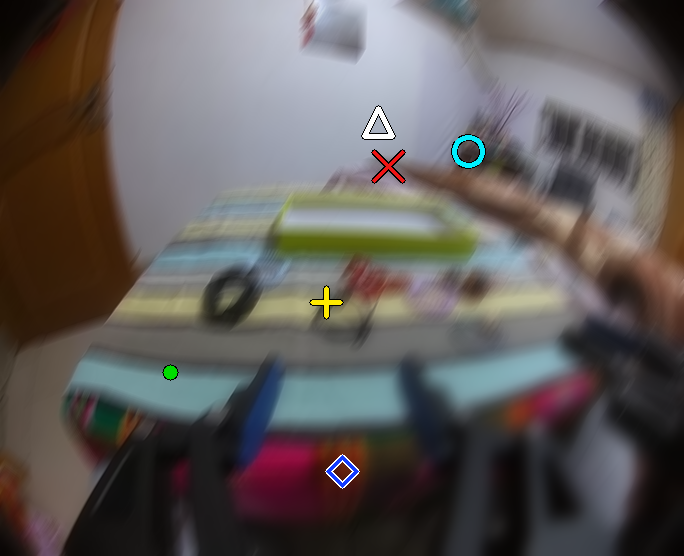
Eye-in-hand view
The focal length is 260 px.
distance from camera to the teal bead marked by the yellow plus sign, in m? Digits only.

0.244

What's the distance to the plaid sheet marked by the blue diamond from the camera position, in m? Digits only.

0.132

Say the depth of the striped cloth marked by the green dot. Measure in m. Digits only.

0.167

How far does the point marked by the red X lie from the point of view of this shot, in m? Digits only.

0.844

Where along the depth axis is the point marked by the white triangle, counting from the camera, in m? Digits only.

1.510

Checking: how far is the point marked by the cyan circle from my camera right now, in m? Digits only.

2.106

